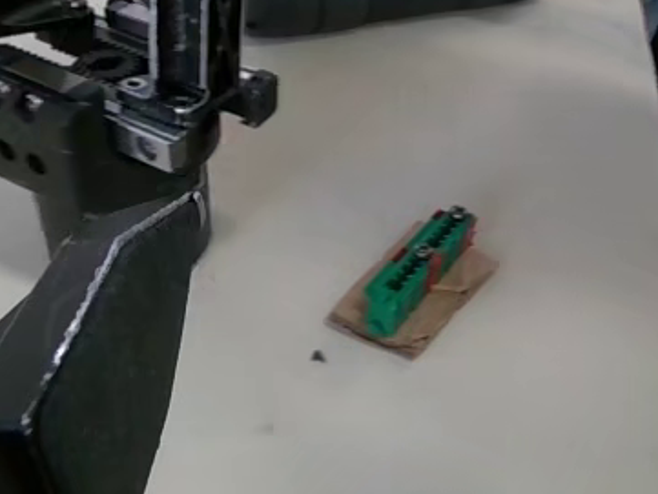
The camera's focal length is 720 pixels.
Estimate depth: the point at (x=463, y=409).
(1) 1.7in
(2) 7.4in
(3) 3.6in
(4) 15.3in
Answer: 2
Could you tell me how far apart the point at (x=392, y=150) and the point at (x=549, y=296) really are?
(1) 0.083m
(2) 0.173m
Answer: 1
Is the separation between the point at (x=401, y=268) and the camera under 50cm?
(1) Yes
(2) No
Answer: 1
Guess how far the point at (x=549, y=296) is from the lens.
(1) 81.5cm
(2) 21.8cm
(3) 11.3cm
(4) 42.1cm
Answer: 2
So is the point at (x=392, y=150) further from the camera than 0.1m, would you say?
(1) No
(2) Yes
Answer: 2
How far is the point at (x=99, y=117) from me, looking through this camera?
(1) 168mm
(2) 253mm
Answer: 1
